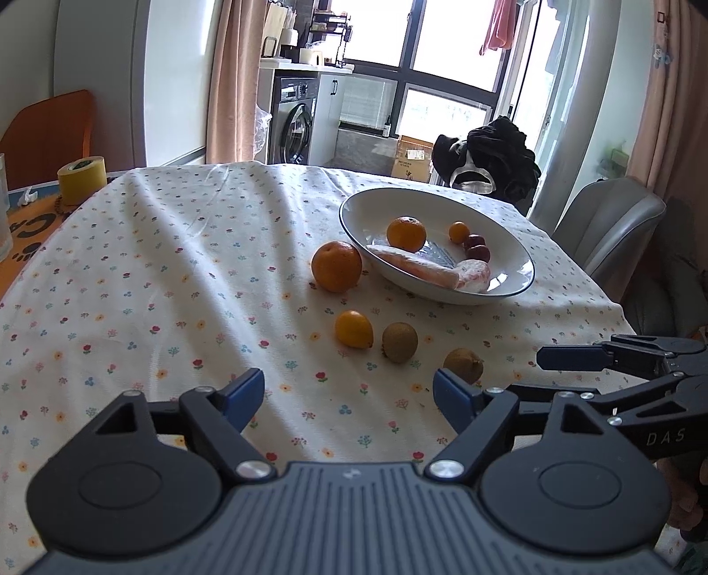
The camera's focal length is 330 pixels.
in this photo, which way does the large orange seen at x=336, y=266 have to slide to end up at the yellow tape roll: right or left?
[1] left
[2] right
1
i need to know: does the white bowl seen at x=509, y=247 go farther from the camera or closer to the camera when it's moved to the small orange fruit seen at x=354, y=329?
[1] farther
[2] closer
2
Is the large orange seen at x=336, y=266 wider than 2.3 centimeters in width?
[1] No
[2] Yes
2
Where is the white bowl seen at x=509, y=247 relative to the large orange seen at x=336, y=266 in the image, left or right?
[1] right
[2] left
1
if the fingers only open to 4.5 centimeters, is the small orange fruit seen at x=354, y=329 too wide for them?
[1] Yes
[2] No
2
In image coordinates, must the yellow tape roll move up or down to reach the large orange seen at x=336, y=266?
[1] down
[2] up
1
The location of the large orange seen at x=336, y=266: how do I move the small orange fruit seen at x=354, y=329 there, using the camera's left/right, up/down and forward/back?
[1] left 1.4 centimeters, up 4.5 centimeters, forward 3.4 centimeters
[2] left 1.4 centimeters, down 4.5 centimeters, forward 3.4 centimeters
1
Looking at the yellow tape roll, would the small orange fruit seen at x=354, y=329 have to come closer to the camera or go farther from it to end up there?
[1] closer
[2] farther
2
